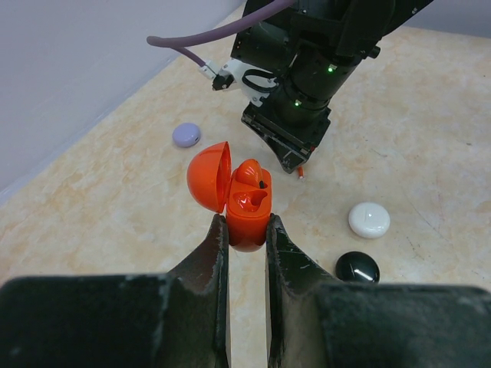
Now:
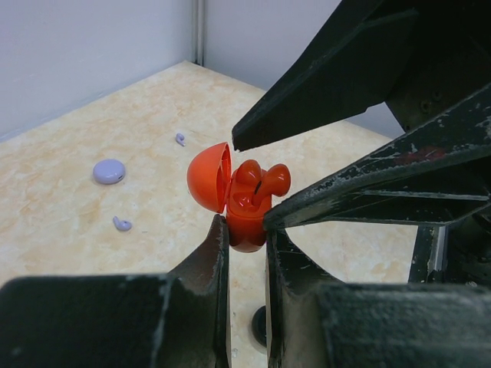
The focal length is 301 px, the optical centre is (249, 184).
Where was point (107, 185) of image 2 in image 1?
[187, 148]
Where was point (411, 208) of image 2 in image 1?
out of view
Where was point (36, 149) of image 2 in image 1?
[125, 124]
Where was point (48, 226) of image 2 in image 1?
[145, 191]
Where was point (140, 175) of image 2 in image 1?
[215, 135]
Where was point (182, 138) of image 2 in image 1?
hidden
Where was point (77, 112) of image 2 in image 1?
[151, 82]
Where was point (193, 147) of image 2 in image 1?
hidden
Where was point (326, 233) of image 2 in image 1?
[416, 172]
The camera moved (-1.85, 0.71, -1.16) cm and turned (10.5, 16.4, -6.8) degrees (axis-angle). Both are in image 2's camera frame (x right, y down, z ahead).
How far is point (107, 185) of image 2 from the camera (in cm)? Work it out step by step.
Same point in image 1: (187, 148)
Lens distortion: small
Corrected for the turn = (187, 148) rotated by (-10.5, -16.4, 6.8) degrees = (92, 189)
Parallax in x = 92 − 107 = -15 px
Pixels from centre = 92 − 249 = -157 px
Depth = (focal length × move right − pixels from centre × move ahead) ÷ parallax = (301 × (-1.85) − (-157) × (-1.16)) ÷ (-15) = (-556.85 − 182.12) ÷ (-15) = -738.97 ÷ (-15) = 49.3 cm
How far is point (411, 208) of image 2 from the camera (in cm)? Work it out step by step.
Same point in image 1: out of view, so can't triangulate
Depth by eye ≈ 12.1 cm
